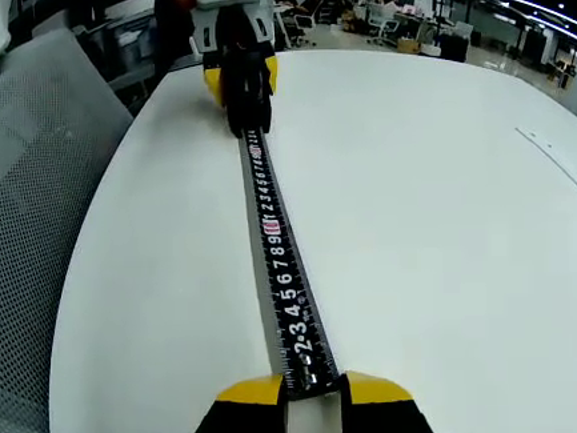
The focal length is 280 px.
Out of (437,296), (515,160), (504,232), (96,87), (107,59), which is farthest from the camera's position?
(107,59)

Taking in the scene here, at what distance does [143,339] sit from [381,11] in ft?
17.031

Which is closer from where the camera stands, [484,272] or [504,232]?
[484,272]

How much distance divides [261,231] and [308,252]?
1.28 inches

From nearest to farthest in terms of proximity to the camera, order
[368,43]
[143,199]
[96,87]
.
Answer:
[143,199] < [96,87] < [368,43]

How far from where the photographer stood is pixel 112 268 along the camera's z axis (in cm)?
17.4

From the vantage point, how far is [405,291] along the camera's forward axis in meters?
0.153

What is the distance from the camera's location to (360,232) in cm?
18.8

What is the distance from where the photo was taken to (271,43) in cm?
29.8

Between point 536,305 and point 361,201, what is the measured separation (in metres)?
0.156

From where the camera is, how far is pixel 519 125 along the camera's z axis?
349 millimetres

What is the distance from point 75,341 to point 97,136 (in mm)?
270

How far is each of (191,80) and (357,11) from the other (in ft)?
16.196

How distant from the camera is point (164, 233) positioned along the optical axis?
0.196 m

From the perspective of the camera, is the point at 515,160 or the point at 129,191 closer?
the point at 129,191

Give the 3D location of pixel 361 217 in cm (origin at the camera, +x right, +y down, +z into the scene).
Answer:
(5.2, 0.1, 19.8)

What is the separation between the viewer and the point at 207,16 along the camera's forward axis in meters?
0.264

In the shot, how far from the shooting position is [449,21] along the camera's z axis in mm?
3308

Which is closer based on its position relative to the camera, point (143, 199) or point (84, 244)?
point (84, 244)

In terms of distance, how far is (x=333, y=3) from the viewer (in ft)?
13.374

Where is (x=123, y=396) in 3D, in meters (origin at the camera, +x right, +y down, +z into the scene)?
(-0.093, 0.095, 0.112)

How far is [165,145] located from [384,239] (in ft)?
0.822

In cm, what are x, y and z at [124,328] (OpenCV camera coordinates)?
(-10.2, 6.5, 14.2)
